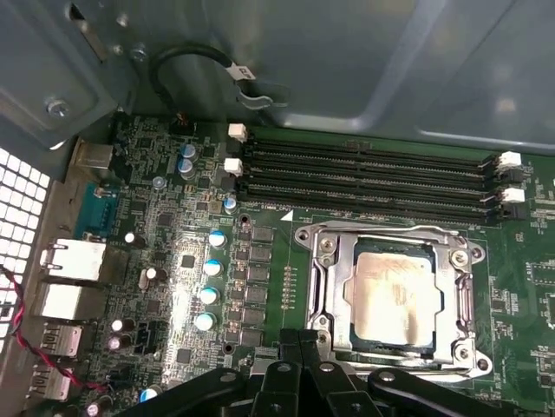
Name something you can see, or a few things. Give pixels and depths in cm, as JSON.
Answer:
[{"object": "cpu cover", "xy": [389, 242], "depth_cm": 18.2}, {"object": "green motherboard", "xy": [173, 261], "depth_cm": 18.0}]

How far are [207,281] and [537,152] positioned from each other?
0.202m

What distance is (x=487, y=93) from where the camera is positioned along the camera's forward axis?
157 millimetres

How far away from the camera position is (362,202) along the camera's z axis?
0.618 feet

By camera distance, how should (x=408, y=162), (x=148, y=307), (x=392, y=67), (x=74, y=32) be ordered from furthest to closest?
(x=408, y=162) > (x=148, y=307) > (x=392, y=67) > (x=74, y=32)

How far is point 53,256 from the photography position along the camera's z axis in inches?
5.91

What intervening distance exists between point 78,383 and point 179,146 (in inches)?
4.92

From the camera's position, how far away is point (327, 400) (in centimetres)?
8.7

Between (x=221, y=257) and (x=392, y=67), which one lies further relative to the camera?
(x=221, y=257)

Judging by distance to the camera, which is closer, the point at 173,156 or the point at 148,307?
the point at 148,307

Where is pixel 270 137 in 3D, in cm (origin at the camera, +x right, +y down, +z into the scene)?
(-0.3, -4.3, 19.9)

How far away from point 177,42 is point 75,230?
0.336 ft

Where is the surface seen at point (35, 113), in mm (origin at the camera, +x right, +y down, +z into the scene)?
(-87, -36, 123)

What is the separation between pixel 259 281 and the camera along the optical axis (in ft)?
0.576

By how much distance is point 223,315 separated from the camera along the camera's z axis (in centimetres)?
17.3

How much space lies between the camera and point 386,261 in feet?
0.573

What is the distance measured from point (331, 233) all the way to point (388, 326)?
0.053m

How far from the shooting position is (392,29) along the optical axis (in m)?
0.130
